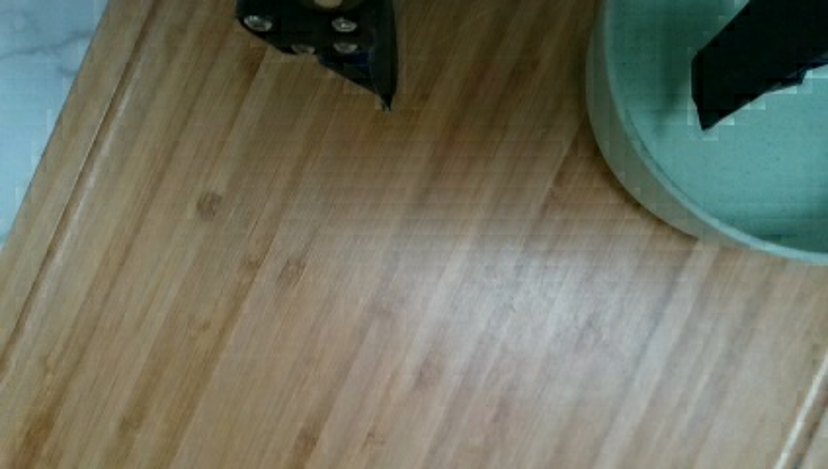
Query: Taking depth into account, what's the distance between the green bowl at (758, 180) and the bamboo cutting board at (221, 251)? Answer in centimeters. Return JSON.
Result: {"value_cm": 18.3}
